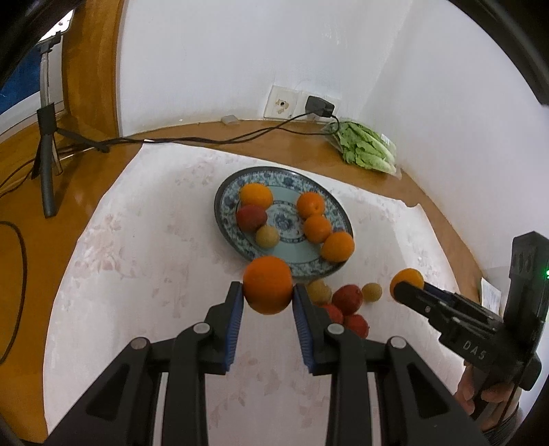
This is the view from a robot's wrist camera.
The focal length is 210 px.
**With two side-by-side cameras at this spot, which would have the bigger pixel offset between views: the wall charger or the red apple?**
the red apple

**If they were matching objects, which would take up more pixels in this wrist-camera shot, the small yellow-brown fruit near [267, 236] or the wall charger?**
the small yellow-brown fruit

